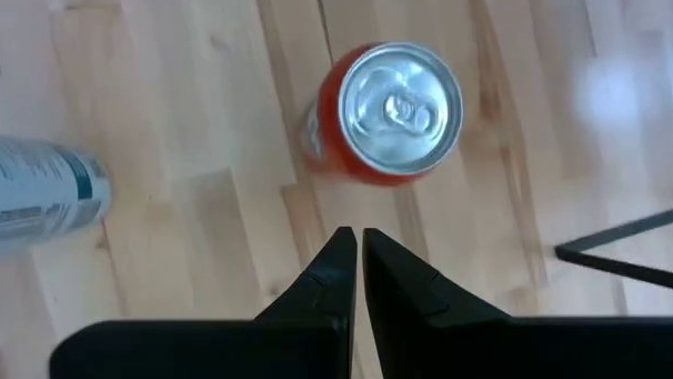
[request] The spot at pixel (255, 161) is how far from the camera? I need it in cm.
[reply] 25.5 centimeters
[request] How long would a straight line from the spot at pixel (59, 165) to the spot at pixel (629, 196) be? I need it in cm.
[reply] 42.5 centimeters
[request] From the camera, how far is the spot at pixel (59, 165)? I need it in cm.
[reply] 17.8 centimeters
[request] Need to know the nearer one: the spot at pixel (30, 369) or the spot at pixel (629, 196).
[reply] the spot at pixel (30, 369)
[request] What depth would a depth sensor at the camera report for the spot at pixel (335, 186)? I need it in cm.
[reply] 26.8 centimeters
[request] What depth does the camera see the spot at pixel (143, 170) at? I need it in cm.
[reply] 24.1 centimeters
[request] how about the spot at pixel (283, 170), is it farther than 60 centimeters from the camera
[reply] no
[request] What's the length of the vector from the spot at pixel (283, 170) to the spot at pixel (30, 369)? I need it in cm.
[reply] 21.0 centimeters
